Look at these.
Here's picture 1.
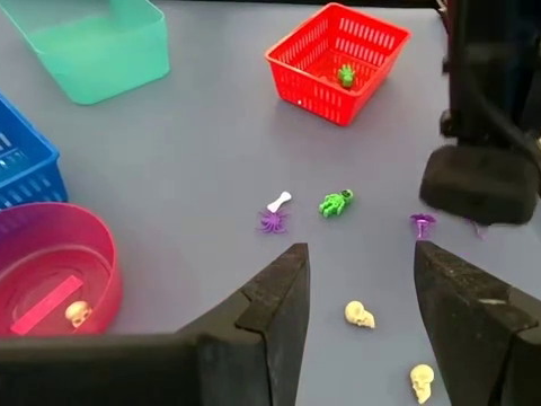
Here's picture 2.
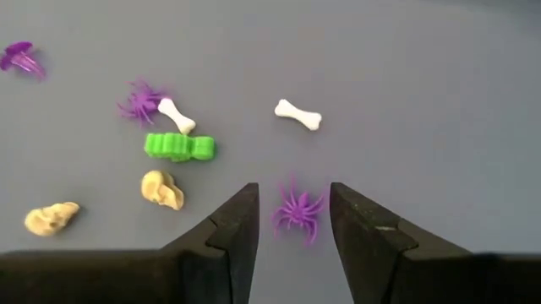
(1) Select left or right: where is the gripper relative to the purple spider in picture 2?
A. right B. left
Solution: A
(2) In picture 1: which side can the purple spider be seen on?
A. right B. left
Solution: A
